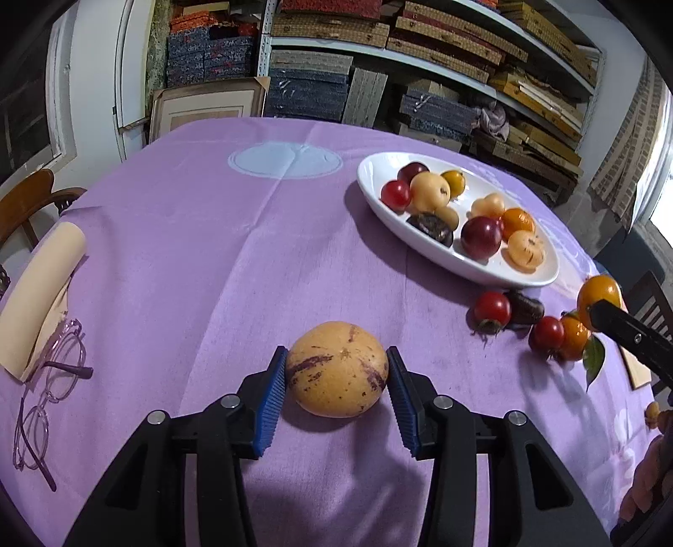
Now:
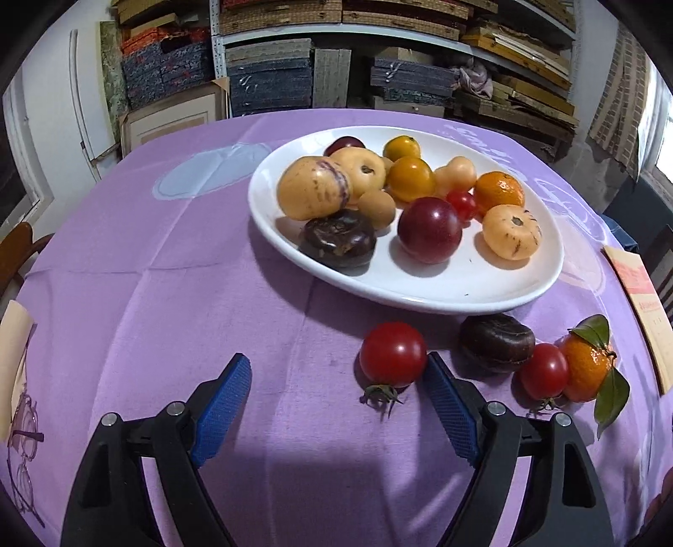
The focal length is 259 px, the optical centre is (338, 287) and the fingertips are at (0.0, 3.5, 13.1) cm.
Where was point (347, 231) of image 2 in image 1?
[438, 227]
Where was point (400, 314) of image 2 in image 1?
[470, 284]
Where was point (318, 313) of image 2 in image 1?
[414, 277]
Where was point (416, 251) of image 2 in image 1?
[473, 248]
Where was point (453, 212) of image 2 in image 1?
[497, 229]
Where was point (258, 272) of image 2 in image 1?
[365, 245]
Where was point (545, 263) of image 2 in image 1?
[547, 271]
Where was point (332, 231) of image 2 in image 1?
[429, 225]
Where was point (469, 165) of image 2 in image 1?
[500, 200]
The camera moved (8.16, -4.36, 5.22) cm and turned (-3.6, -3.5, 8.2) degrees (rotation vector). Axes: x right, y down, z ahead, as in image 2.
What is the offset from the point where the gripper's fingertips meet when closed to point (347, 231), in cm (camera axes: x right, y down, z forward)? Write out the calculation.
Same point in image 1: (438, 227)
Lens distortion: too large to triangulate
Depth by eye ≈ 14.0 cm
Right of the camera = (x - centre x) · depth / focal length = (347 - 338) · 14.0 / 259 = 0.5 cm
Down from the camera = (y - centre y) · depth / focal length = (231 - 287) · 14.0 / 259 = -3.0 cm
Offset = (right, down, depth) - fingertips = (0.5, -3.0, 14.0) - (0.0, 3.5, 13.1) = (0.5, -6.5, 0.9) cm
Between the fingers? no
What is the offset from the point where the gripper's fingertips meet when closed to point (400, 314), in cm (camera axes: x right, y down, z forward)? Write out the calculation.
Same point in image 1: (470, 284)
Lens distortion: too large to triangulate
Depth by eye ≈ 14.5 cm
Right of the camera = (x - centre x) · depth / focal length = (400 - 338) · 14.5 / 259 = 3.5 cm
Down from the camera = (y - centre y) · depth / focal length = (314 - 287) · 14.5 / 259 = 1.5 cm
Offset = (right, down, depth) - fingertips = (3.5, 1.5, 14.5) - (0.0, 3.5, 13.1) = (3.5, -2.0, 1.4) cm
Between the fingers? no
